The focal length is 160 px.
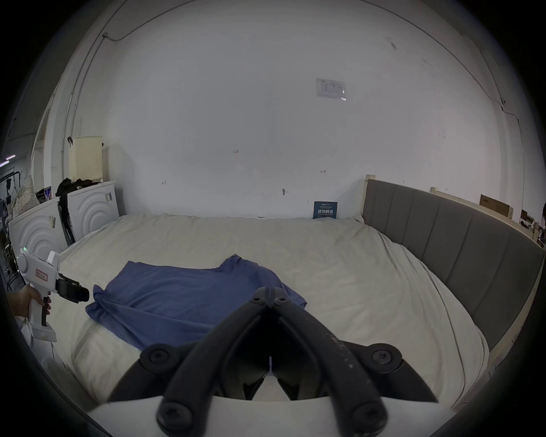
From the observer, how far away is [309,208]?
45.24 inches

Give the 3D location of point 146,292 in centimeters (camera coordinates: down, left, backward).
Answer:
(22.8, 39.6, -36.6)

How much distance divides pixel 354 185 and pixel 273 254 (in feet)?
2.754

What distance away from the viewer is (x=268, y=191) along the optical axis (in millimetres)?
1123

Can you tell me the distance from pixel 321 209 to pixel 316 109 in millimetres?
725

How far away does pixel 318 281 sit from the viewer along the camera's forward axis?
472 millimetres

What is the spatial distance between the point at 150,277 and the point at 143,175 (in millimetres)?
1171

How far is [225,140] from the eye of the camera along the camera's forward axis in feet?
3.352

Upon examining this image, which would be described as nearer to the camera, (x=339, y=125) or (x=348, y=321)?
(x=348, y=321)

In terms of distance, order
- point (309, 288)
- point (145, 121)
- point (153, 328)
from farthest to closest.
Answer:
1. point (145, 121)
2. point (309, 288)
3. point (153, 328)

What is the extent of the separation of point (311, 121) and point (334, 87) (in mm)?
355

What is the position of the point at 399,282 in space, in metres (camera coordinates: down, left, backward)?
(0.211, -0.420, -0.402)

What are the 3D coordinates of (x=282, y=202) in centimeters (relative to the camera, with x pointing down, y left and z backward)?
(-11.8, -6.8, -114.2)

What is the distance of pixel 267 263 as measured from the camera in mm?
572

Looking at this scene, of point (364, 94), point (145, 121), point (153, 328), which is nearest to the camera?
point (153, 328)

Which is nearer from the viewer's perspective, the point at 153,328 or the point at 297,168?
the point at 153,328

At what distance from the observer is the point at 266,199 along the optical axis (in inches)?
44.90

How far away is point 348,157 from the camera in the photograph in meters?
1.020

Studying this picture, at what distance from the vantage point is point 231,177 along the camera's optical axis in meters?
1.102

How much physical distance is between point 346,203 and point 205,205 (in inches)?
41.97

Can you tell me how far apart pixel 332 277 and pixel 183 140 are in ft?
4.286

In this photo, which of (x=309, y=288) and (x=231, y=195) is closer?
(x=309, y=288)

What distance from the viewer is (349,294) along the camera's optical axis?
1.317 feet
